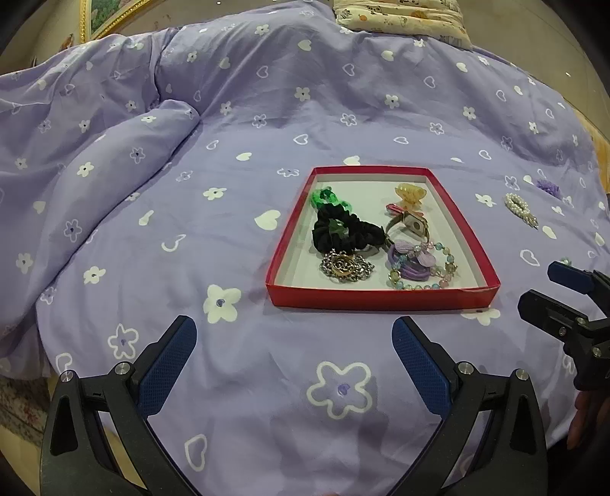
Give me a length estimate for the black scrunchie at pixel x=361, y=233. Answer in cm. Best guess, 7.7 cm.
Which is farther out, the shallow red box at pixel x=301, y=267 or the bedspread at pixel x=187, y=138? The bedspread is further.
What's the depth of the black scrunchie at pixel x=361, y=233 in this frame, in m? That's 0.259 m.
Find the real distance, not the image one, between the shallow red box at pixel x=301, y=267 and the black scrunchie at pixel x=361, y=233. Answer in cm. approx 7.9 cm
